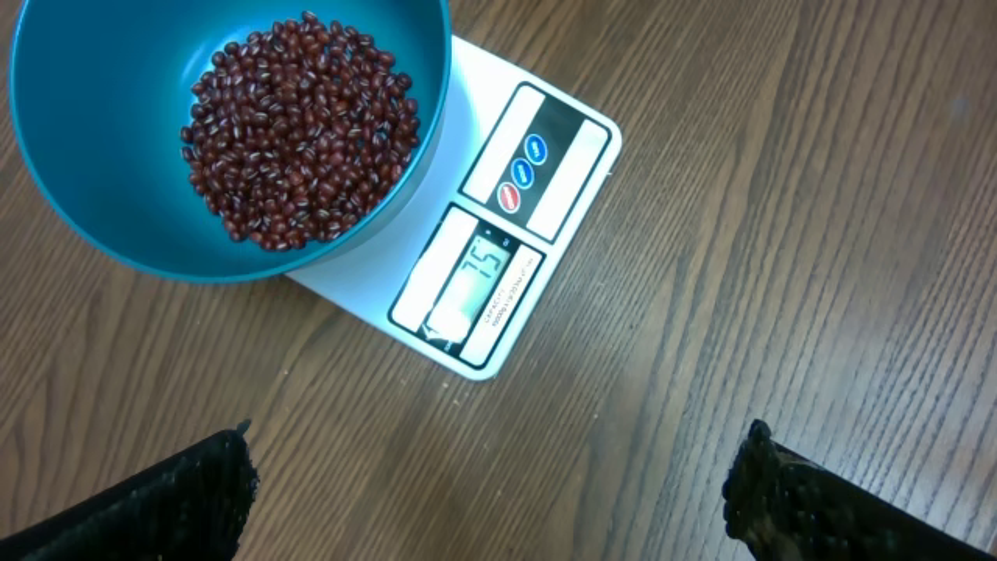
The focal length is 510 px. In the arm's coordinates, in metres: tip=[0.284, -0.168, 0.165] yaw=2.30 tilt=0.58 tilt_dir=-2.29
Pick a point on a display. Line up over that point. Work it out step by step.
Display: at (475, 275)
Going straight down, the gripper lands at: (524, 384)
Error right in the picture ~ -0.024 m
Error up in the picture ~ 0.055 m
Picture right, in the arm's axes = (cos(yaw), sin(yaw)) = (cos(2.30), sin(2.30)) = (-0.666, 0.746)
Picture up, in the arm's axes = (-sin(yaw), cos(yaw)) = (-0.746, -0.666)
Move = error right * picture right + error up * picture up = -0.024 * (-0.666, 0.746) + 0.055 * (-0.746, -0.666) = (-0.025, -0.055) m
Goal = tip + move = (0.284, -0.168) + (-0.025, -0.055) = (0.259, -0.223) m
Distance to move = sqrt((-0.025)**2 + (-0.055)**2) = 0.060 m
Lined up already (within 0.02 m)? 0.060 >= 0.02, so no
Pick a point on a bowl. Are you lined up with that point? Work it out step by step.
Bowl: at (109, 55)
Going straight down, the gripper lands at: (524, 384)
Error right in the picture ~ -0.177 m
Error up in the picture ~ 0.144 m
Picture right, in the arm's axes = (cos(yaw), sin(yaw)) = (cos(2.30), sin(2.30)) = (-0.666, 0.746)
Picture up, in the arm's axes = (-sin(yaw), cos(yaw)) = (-0.746, -0.666)
Move = error right * picture right + error up * picture up = -0.177 * (-0.666, 0.746) + 0.144 * (-0.746, -0.666) = (0.010, -0.228) m
Goal = tip + move = (0.284, -0.168) + (0.010, -0.228) = (0.294, -0.396) m
Distance to move = sqrt(0.010**2 + (-0.228)**2) = 0.228 m
Lined up (within 0.02 m)? 0.228 >= 0.02, so no
